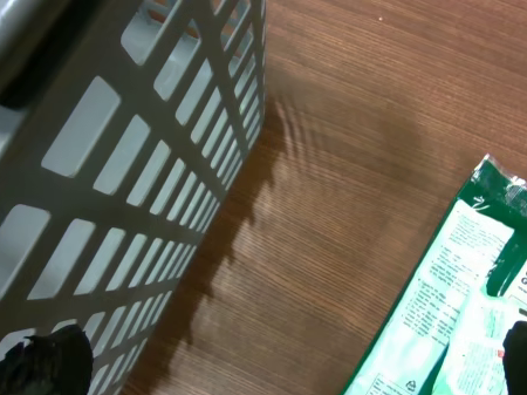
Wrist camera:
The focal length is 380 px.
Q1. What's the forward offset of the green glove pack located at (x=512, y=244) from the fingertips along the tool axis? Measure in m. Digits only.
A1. 0.203

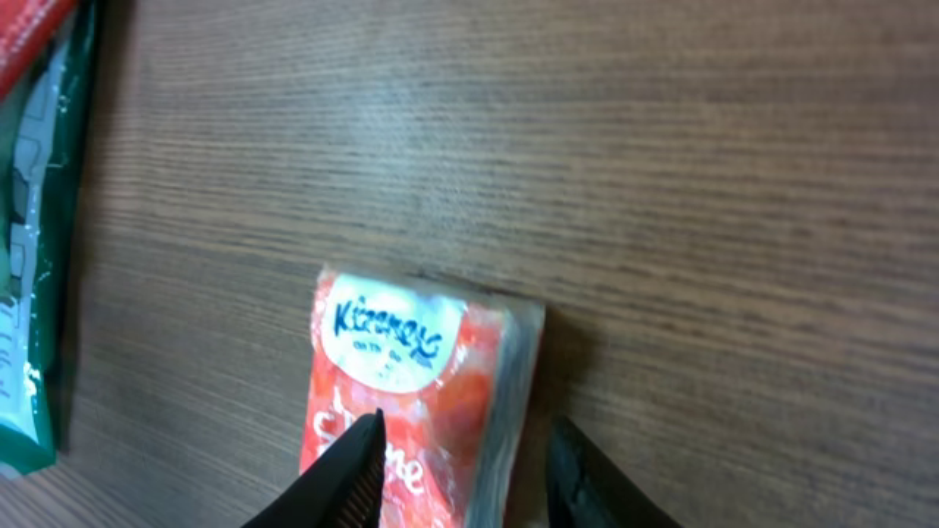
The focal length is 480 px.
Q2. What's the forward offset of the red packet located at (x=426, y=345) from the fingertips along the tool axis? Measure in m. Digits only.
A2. 0.020

